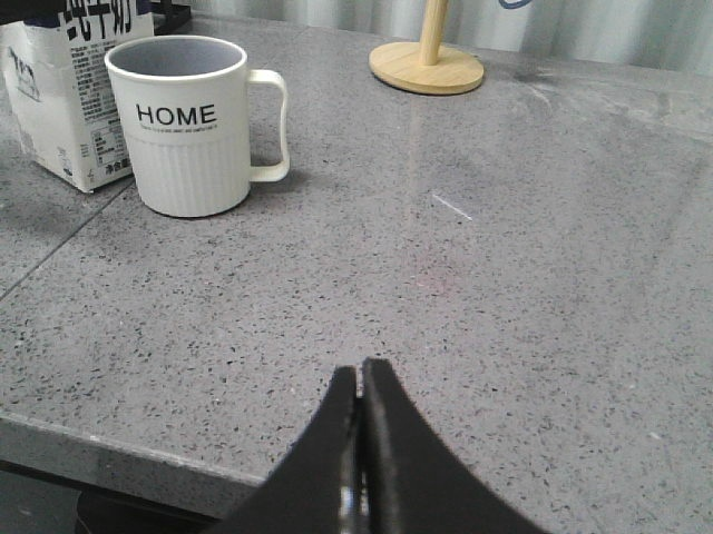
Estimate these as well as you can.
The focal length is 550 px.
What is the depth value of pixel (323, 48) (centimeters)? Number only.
66.6
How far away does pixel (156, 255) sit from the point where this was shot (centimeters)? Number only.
33.2
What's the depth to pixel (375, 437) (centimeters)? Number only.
8.6
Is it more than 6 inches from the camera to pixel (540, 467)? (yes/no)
yes
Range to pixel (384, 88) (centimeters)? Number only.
57.5
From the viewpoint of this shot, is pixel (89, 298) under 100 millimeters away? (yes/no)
no
